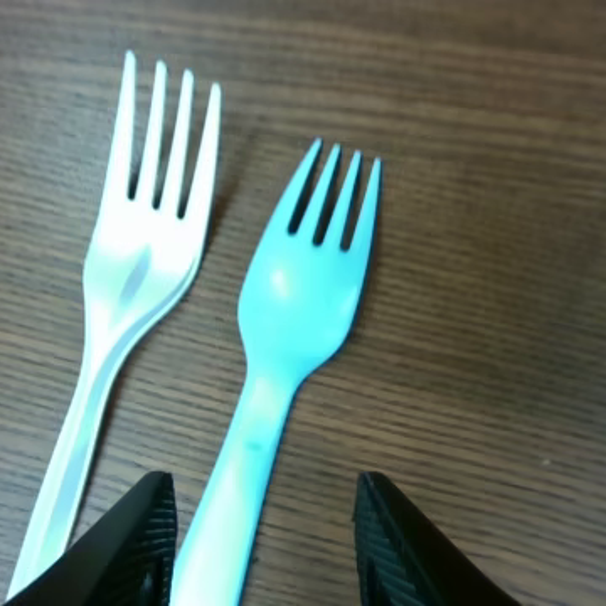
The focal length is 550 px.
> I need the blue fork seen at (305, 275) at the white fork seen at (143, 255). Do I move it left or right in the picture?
left
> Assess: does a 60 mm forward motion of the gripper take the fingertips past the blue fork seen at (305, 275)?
yes
